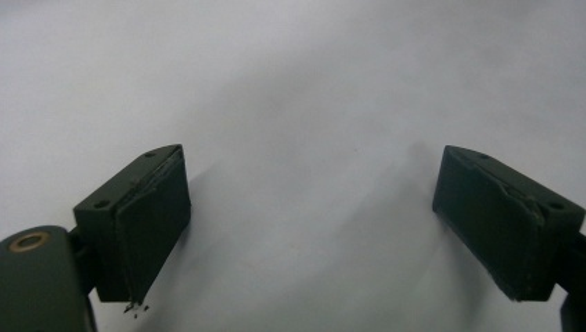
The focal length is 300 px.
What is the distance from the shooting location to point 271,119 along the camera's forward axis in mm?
115

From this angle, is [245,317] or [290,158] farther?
[290,158]

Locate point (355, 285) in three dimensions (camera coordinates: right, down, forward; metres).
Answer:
(0.019, 0.036, 0.090)

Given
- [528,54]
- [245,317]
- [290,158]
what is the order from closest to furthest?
[245,317], [290,158], [528,54]

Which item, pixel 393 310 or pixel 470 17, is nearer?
pixel 393 310

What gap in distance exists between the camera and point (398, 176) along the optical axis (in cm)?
10.6

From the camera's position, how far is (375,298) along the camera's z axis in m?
0.088

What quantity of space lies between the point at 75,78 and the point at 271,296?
0.117 m

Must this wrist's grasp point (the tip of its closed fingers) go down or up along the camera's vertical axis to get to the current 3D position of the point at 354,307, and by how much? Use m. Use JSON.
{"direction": "down", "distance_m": 0.035}

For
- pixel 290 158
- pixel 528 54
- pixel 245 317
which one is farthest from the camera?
pixel 528 54

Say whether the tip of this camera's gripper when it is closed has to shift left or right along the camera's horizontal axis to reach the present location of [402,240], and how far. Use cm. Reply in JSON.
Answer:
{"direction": "right", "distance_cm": 2.5}

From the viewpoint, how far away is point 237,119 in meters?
0.115

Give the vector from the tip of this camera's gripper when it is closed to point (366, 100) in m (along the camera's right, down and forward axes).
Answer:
(0.019, -0.033, 0.007)

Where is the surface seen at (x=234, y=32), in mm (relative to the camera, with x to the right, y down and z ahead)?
(-26, -60, 134)

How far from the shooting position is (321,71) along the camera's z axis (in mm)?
126

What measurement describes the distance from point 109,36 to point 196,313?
123mm

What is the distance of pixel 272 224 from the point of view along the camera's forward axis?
98 mm

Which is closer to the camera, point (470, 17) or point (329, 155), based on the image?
point (329, 155)

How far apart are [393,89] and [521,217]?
0.278 feet

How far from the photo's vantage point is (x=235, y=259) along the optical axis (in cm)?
9.3

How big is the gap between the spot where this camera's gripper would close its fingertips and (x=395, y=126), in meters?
0.036

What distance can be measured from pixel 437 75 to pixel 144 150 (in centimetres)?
12.0

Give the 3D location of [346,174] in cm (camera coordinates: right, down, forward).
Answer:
(1.9, 0.3, 10.6)

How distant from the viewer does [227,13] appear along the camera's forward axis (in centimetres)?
13.9

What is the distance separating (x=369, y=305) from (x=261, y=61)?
0.100 metres

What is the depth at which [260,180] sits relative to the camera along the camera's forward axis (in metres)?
0.105
